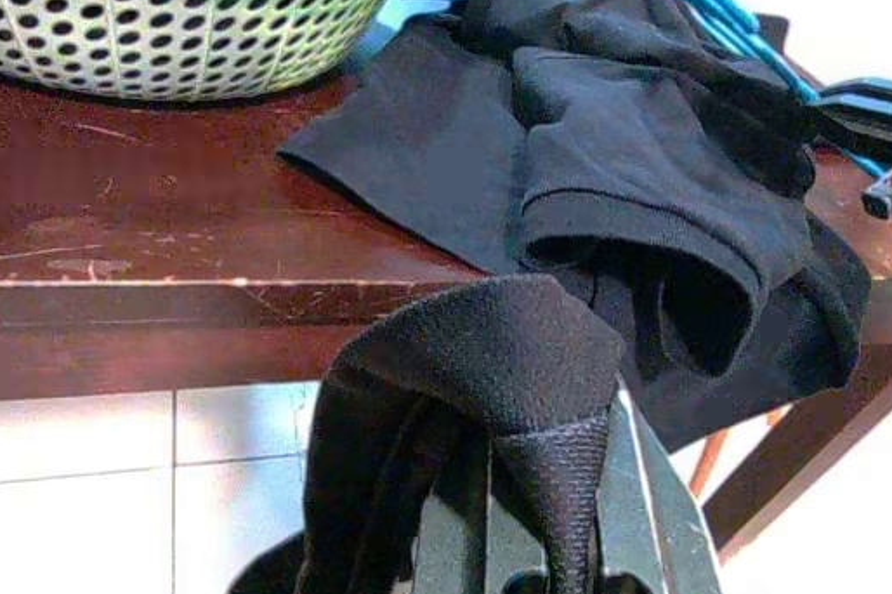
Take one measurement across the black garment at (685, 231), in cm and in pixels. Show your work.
Real size ≈ 28.4 cm
Edge pixels: (412, 23), (854, 360)
Size in pixels = √((854 − 412)² + (360 − 23)²) = 556 px
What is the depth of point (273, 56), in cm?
29.1
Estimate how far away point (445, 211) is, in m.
0.283
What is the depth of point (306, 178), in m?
0.289
